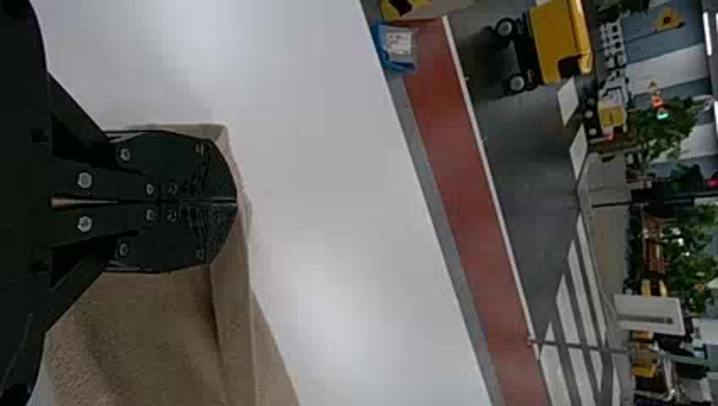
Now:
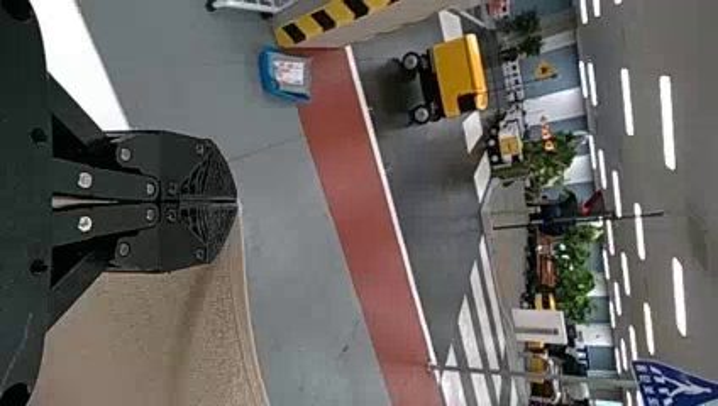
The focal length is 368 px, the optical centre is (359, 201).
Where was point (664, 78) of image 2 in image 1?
out of view
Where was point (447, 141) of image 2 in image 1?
[542, 113]
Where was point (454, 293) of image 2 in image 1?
[552, 270]
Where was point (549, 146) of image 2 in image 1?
[662, 114]
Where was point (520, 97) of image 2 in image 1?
[622, 62]
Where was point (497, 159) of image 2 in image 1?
[595, 132]
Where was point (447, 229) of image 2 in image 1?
[544, 204]
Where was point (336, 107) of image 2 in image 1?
[436, 78]
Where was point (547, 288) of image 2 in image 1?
[657, 274]
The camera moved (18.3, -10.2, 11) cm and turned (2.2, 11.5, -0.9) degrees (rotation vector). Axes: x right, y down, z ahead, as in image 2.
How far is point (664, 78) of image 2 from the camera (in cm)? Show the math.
In image 1: out of view, so can't triangulate
Depth by eye: about 469.2 cm
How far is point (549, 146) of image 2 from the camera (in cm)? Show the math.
In image 1: (662, 114)
Lens distortion: small
With the camera's turn undone = (662, 114) rotated by (-2.2, -11.5, 0.9) degrees = (554, 142)
Shift in x = 554 - 549 = 5 px, too small to triangulate
Depth by eye: about 830.7 cm
